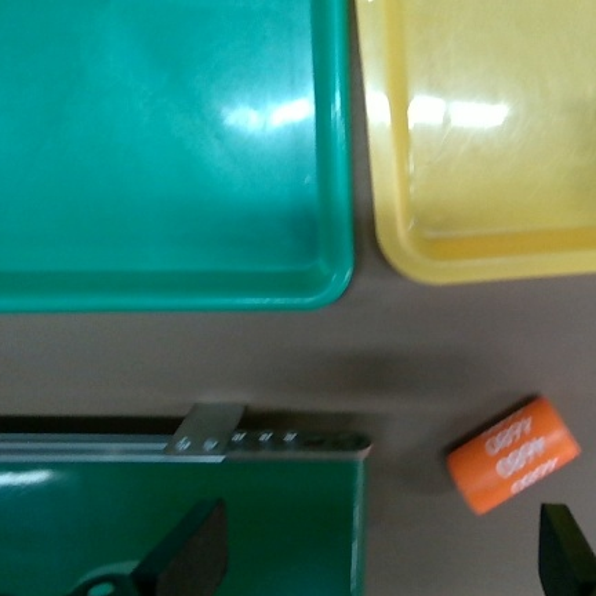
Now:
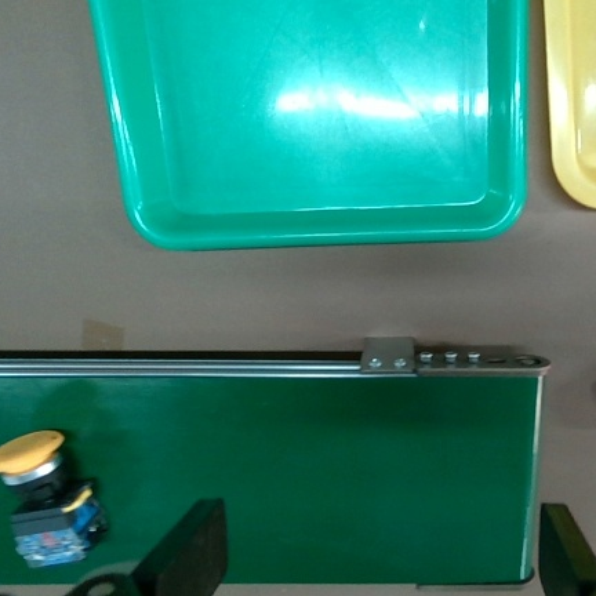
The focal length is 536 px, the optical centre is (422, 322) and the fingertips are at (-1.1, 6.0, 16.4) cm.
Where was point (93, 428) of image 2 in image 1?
out of view
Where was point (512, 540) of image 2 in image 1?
out of view
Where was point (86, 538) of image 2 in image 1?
out of view
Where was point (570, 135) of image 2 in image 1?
[398, 208]
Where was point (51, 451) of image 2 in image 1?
out of view
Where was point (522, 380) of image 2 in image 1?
[339, 464]
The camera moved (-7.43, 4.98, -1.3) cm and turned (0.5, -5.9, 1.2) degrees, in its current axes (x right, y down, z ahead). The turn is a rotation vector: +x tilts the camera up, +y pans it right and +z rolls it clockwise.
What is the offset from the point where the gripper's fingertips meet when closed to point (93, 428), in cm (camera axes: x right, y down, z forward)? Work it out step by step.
Same point in image 1: out of view, so can't triangulate
Estimated depth: about 32.7 cm
Right of the camera: about -20.4 cm
Down from the camera: about 6.6 cm
From the fingertips = (right, down, depth) - fingertips = (-20.4, 6.6, 32.7) - (-1.1, 6.0, 16.4) = (-19.3, 0.6, 16.3) cm
Would closing now pinch that exact spot? no
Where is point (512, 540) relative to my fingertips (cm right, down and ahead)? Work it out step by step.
Same point in image 1: out of view, so can't triangulate
Estimated depth: about 35.1 cm
Right of the camera = (x - centre x) * depth / focal length = (512 - 422) * 35.1 / 536 = 5.9 cm
Down from the camera = (y - centre y) * depth / focal length = (540 - 322) * 35.1 / 536 = 14.3 cm
From the fingertips = (right, down, depth) - fingertips = (5.9, 14.3, 35.1) - (-1.1, 6.0, 16.4) = (7.0, 8.3, 18.7) cm
Would closing now pinch that exact spot? no
